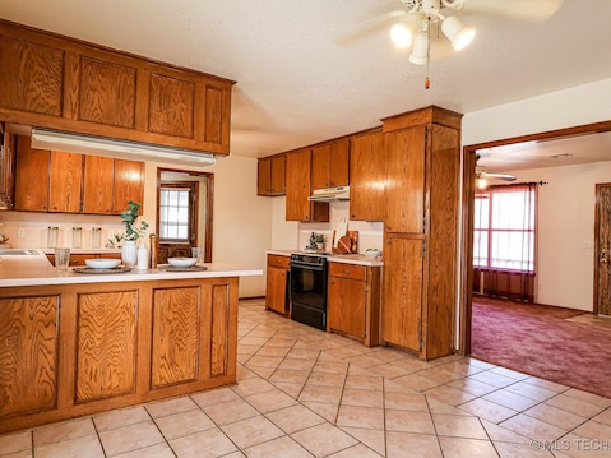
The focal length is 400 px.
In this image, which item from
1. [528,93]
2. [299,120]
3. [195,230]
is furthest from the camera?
[195,230]

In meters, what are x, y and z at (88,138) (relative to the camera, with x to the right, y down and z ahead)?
(-1.46, -0.61, 2.76)

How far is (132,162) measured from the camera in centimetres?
554

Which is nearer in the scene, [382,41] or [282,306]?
[382,41]

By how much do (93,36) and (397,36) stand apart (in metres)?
1.98

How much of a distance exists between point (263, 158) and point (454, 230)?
373cm

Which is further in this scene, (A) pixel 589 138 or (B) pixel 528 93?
(A) pixel 589 138

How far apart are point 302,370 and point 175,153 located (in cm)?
208

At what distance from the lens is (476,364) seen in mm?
3743

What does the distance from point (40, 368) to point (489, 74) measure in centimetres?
361

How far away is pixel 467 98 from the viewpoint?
3.55 metres

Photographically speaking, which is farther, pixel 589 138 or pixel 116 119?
pixel 589 138

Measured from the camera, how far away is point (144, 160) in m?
3.25

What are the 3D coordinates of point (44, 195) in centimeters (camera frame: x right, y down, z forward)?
(-320, -41, 501)

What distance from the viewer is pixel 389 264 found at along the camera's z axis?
4188 millimetres

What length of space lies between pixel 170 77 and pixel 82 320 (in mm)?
1822

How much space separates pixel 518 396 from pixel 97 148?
3.57 m

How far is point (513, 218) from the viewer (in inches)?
290

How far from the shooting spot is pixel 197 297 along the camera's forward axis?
9.58ft

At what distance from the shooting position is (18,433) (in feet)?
7.66

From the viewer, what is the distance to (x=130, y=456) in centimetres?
212

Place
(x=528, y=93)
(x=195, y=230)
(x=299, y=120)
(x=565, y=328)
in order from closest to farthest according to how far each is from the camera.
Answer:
(x=528, y=93) → (x=299, y=120) → (x=565, y=328) → (x=195, y=230)

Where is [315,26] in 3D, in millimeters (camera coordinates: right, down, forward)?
(63, -1198, 2371)
